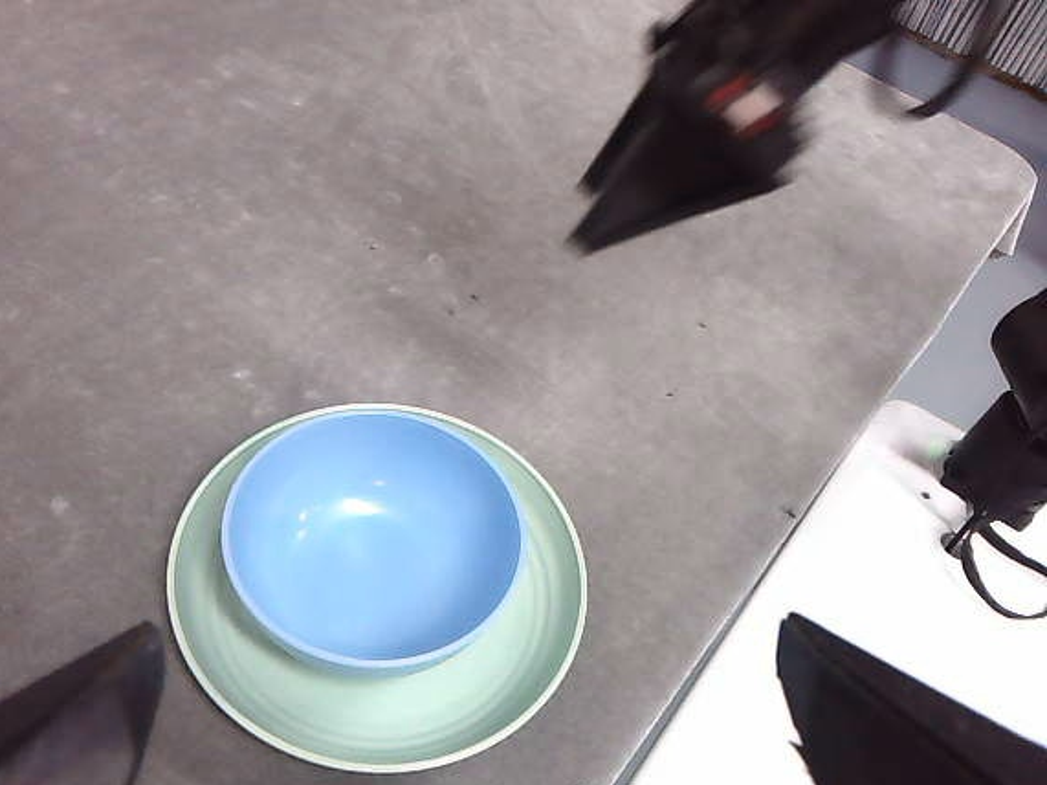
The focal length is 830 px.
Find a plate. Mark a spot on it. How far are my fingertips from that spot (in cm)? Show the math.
Where the fingertips would meet: pixel (480, 641), depth ≈ 12.3 cm
Plate: pixel (543, 608), depth ≈ 42.0 cm
Forward = object depth − fingertip depth = 42.0 − 12.3 = 29.7 cm
Right of the fingertips ≈ 3.4 cm
Down from the fingertips ≈ 5.5 cm
Distance = √(forward² + right² + down²) = √(29.7² + 3.4² + 5.5²) = 30.4 cm
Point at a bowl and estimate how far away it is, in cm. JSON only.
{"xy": [371, 532], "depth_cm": 43.8}
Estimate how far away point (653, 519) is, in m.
0.481
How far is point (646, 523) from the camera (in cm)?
47.9
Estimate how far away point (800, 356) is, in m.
0.596
